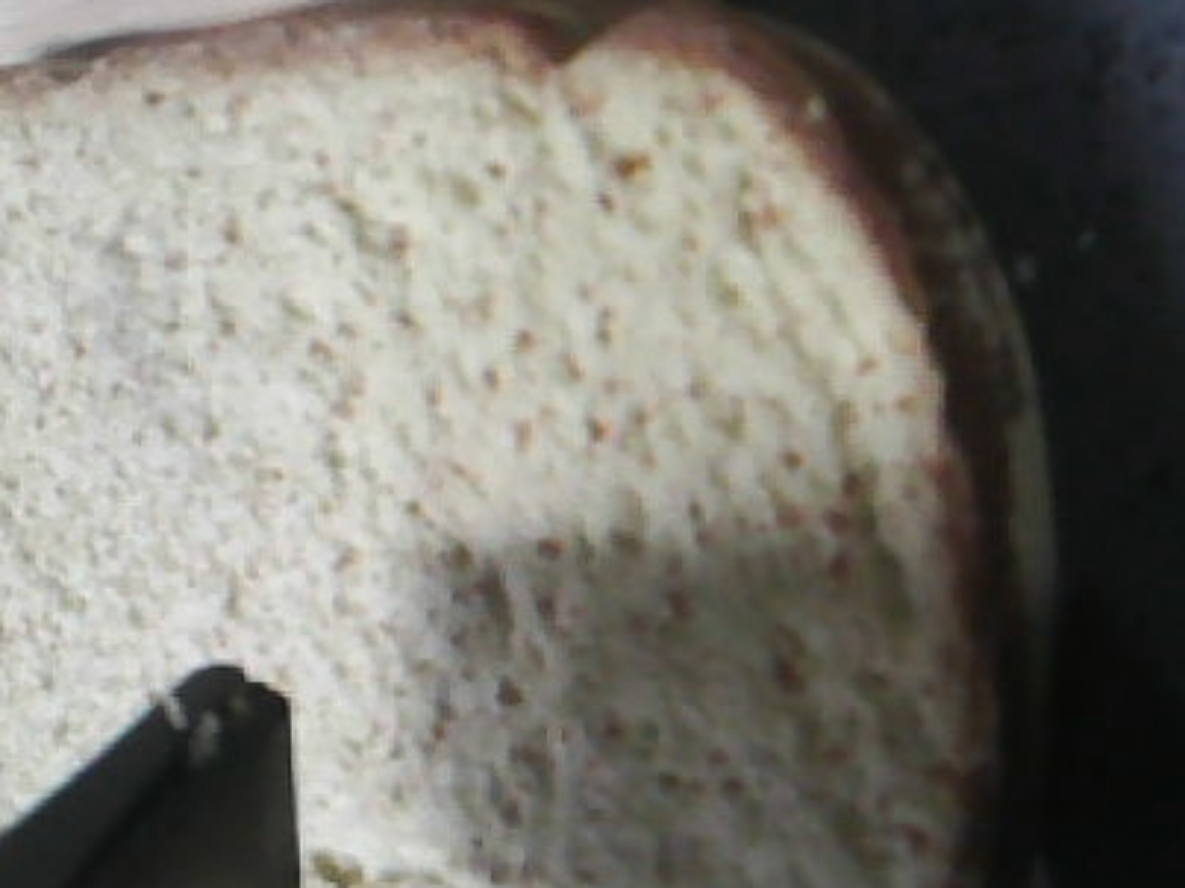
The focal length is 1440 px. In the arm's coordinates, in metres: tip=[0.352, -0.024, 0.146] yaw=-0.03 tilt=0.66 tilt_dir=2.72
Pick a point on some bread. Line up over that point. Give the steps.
Bread: at (463, 371)
Where the gripper would land: (693, 746)
Error right in the image ≈ -0.024 m
Error up in the image ≈ 0.030 m
Image right, in the arm's axes = (cos(yaw), sin(yaw)) = (cos(-0.03), sin(-0.03)) = (1.000, -0.030)
Image up, in the arm's axes = (-sin(yaw), cos(yaw)) = (0.030, 1.000)
Move = error right × image right + error up × image up = -0.024 × (1.000, -0.030) + 0.030 × (0.030, 1.000) = (-0.023, 0.031) m
Target = tip + move = (0.352, -0.024) + (-0.023, 0.031) = (0.329, 0.007) m
Length of the move = √((-0.023)² + 0.031²) = 0.039 m
Lined up before the move (within 0.02 m)? 0.039 ≥ 0.02, so no
